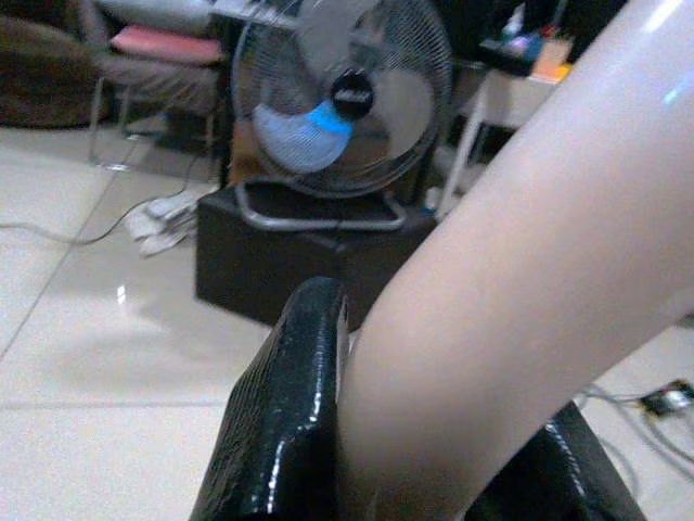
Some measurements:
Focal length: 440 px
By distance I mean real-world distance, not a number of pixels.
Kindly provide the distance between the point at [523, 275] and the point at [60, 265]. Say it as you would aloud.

One hundred twenty-six centimetres.

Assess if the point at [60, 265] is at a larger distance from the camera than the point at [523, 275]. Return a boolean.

True

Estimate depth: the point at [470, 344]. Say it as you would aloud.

Seven centimetres.

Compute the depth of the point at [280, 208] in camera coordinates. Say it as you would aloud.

Ninety-four centimetres.

